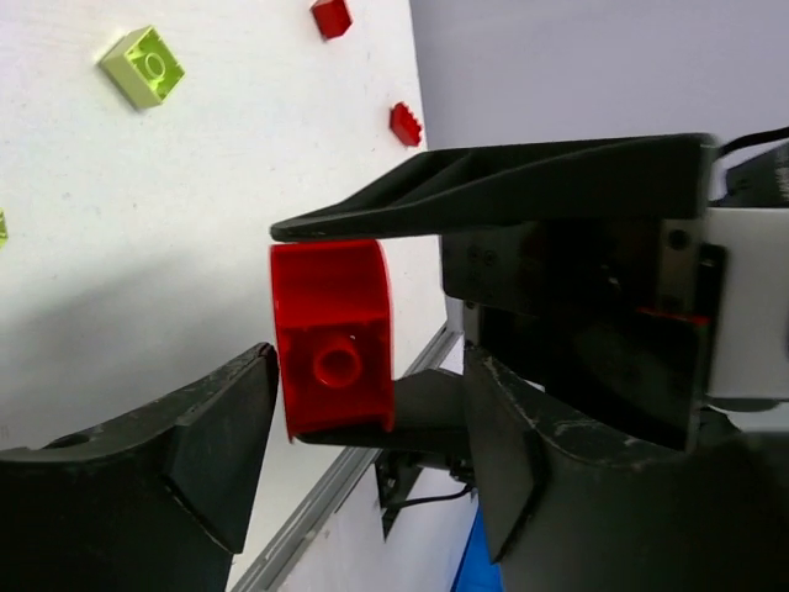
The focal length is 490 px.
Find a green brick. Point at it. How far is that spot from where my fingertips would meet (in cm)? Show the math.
Where the fingertips would meet: pixel (367, 355), depth ≈ 14.9 cm
Green brick: pixel (141, 64), depth ≈ 27.5 cm
Ahead = object depth − fingertip depth = 27.5 − 14.9 = 12.6 cm
Right of the fingertips ≈ -13.5 cm
Down from the fingertips ≈ -15.2 cm
Straight-line distance = √(ahead² + right² + down²) = √(12.6² + (-13.5)² + (-15.2)²) = 23.9 cm
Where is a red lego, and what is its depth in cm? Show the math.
Location: (329, 286)
Edges: (277, 341), (390, 332)
Apparent size = √((390 − 277)² + (341 − 332)²) = 113 px
Real size ≈ 3.1 cm
Distance from the camera = focal length × real size / apparent size = 490 × 3.1 / 113 = 13.4 cm
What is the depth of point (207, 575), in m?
0.090
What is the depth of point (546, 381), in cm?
18.0
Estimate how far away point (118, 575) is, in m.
0.066
